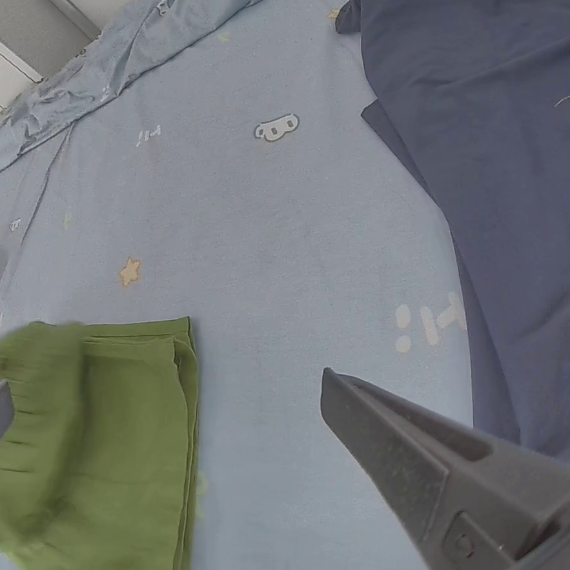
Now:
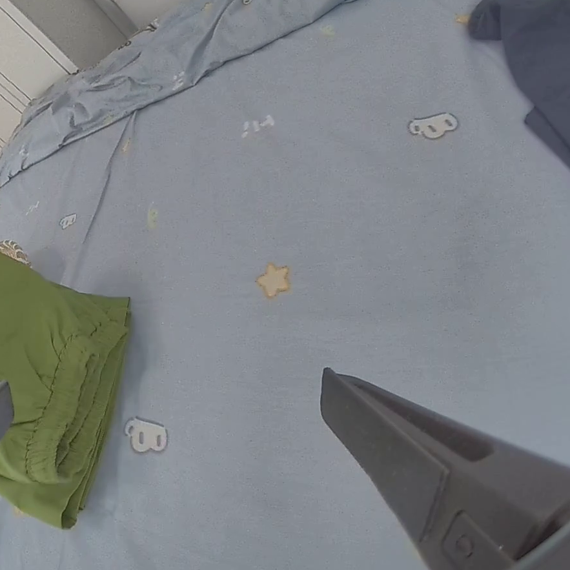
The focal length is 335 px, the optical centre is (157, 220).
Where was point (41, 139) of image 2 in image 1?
[3, 149]
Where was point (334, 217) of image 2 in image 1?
[179, 217]
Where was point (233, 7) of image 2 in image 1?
[150, 20]
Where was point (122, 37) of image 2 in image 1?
[85, 42]
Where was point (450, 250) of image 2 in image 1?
[257, 245]
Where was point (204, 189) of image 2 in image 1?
[102, 195]
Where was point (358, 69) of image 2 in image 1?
[234, 75]
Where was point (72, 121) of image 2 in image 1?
[26, 131]
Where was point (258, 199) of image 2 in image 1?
[133, 203]
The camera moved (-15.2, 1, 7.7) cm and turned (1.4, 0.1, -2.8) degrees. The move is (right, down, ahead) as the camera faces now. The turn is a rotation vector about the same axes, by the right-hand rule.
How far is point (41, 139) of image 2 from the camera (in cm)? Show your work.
In image 1: (3, 149)
Lens distortion: too large to triangulate
Estimated depth ≈ 99.0 cm
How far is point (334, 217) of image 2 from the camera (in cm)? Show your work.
In image 1: (179, 217)
Lens distortion: too large to triangulate
Estimated depth ≈ 31.1 cm
